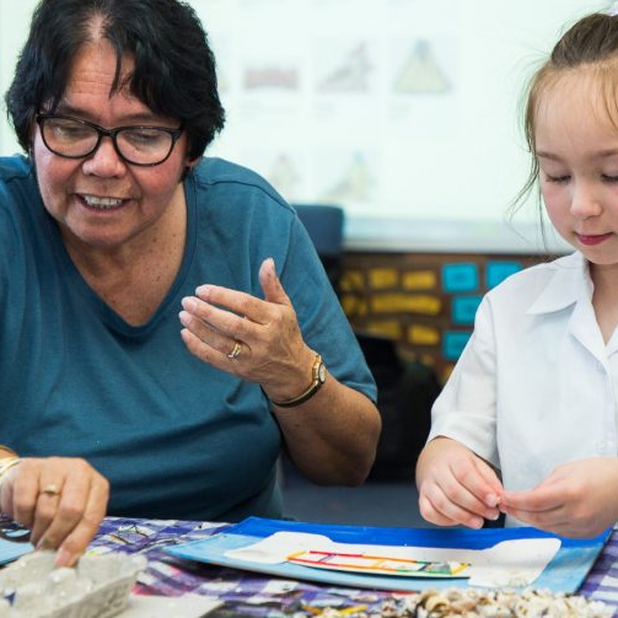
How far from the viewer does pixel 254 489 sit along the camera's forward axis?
5.21 feet

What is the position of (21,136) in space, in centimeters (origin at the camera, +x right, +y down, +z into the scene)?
(-36, -22, 151)

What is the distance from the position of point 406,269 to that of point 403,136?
1.27 ft

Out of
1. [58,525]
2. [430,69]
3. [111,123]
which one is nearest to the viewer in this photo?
[58,525]

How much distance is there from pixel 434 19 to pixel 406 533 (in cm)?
242

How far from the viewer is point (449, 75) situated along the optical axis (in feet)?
11.2

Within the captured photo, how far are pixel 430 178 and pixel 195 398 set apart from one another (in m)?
2.07

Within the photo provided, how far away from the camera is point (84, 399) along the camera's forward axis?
146 centimetres

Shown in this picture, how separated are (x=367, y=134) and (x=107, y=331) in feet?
6.87

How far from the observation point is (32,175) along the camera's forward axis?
1560mm

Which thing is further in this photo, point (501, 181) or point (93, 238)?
point (501, 181)

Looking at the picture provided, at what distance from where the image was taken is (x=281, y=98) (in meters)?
3.52

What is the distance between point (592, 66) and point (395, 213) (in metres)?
2.18

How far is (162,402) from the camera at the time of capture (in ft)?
4.86

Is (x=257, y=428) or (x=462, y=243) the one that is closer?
(x=257, y=428)

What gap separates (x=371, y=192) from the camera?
3492 millimetres

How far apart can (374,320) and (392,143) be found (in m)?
0.53

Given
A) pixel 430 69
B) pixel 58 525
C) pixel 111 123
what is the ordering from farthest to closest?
pixel 430 69, pixel 111 123, pixel 58 525

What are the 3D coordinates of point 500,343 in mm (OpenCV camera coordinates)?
(233, 42, 1459)

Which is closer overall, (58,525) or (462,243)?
(58,525)

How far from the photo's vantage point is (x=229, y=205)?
5.36ft

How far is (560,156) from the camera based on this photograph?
50.5 inches

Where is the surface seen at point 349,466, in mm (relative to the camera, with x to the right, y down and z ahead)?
(54, 207, 1594)
